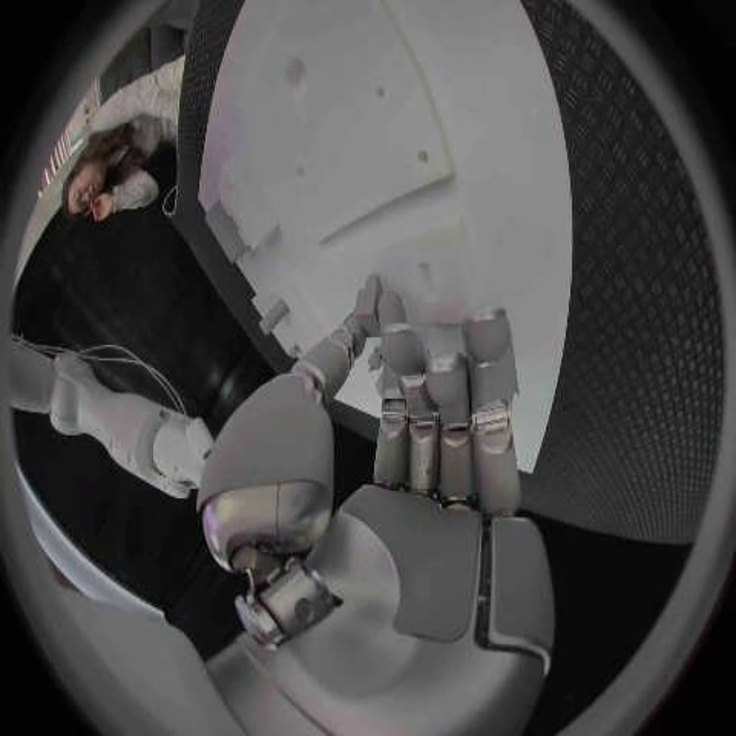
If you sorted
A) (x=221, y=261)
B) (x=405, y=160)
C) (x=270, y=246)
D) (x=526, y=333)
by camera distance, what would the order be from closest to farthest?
(x=405, y=160), (x=526, y=333), (x=270, y=246), (x=221, y=261)

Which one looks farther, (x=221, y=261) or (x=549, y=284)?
(x=221, y=261)

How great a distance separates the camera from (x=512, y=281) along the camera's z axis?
9.1 centimetres

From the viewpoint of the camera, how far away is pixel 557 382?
104 millimetres

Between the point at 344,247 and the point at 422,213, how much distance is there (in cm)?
6.6

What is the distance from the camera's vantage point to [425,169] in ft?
0.251

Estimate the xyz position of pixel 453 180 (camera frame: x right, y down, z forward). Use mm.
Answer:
(39, -71, 78)

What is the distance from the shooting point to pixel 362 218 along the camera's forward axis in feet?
0.391

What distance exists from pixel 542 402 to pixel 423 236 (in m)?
0.126

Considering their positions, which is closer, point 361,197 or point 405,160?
point 405,160

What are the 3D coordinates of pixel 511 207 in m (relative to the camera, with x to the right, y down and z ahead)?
(0.063, -0.058, 0.070)

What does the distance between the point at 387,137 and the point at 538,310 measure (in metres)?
0.105

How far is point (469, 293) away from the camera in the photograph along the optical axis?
10.5cm

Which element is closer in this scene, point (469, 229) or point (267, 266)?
point (469, 229)

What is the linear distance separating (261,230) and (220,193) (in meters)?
0.077

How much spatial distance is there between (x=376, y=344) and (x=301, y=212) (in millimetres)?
115

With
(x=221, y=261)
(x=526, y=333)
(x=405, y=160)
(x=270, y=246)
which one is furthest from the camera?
(x=221, y=261)

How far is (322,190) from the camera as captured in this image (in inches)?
4.46

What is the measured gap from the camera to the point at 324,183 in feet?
0.357

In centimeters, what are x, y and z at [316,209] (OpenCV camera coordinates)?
(-3.7, -8.8, 12.5)

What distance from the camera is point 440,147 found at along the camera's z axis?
6.7 cm

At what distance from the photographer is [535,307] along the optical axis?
9.0 cm

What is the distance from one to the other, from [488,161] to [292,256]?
0.581 ft
